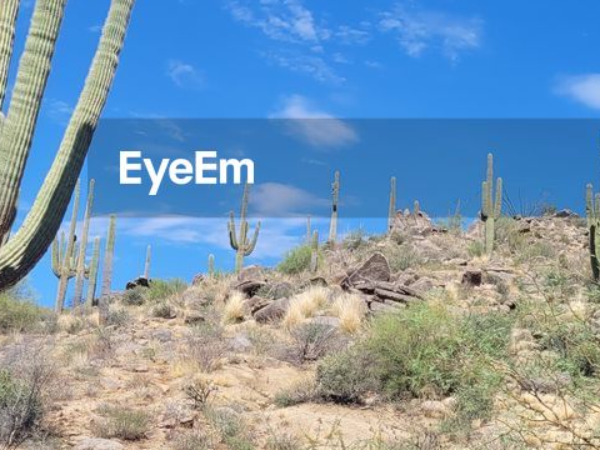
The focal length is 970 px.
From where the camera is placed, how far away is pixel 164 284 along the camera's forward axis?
3099 centimetres

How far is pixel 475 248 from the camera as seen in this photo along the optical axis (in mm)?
28859

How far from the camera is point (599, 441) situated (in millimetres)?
5981

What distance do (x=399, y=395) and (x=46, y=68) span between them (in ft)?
25.3

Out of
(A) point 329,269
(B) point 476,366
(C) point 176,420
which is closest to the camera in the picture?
(B) point 476,366

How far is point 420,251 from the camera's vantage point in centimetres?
2902

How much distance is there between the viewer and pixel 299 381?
15.4 meters

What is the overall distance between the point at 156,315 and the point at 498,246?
10.4 meters

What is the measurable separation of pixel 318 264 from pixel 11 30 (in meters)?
20.0

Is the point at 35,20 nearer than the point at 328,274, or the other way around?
the point at 35,20

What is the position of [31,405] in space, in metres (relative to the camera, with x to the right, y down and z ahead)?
(-3.39, 2.28, 12.57)

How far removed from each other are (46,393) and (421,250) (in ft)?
55.6

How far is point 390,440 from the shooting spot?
11.8m

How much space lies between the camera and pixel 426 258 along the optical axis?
92.5ft

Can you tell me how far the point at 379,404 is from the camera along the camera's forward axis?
14468mm

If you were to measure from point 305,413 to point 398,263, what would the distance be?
43.3 feet

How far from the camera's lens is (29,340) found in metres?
19.3

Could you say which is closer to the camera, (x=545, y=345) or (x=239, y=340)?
(x=545, y=345)

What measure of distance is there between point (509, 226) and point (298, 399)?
1730cm

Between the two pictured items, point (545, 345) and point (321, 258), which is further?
point (321, 258)

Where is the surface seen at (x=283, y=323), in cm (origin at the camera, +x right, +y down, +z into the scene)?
(-34, 202, 2035)

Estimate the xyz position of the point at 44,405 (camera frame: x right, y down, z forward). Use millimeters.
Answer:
(-3360, 2366, 13064)

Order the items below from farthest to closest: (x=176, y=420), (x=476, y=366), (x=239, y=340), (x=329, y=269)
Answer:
(x=329, y=269), (x=239, y=340), (x=176, y=420), (x=476, y=366)
